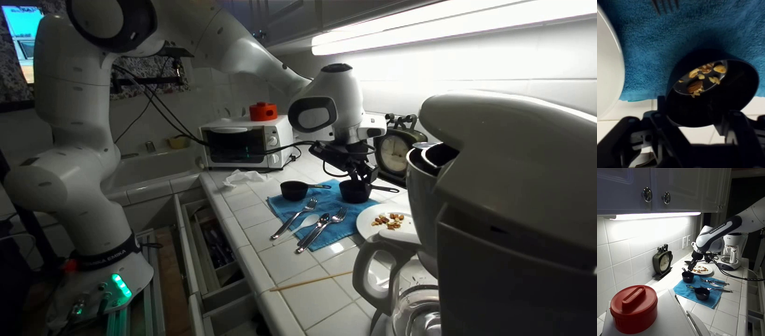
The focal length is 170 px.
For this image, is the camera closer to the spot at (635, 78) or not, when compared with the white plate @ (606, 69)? nope
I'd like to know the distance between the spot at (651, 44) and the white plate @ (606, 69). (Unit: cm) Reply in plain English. I'd say 5.3 cm.
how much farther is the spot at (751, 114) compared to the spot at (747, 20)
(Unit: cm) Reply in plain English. The spot at (751, 114) is farther by 11.0 cm.
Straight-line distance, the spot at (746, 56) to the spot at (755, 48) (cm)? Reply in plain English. Close to 1.3 cm.
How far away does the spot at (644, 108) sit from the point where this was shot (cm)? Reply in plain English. Somewhere near 24.1 cm.
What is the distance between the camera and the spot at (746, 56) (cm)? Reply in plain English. Estimated at 21.0 cm.
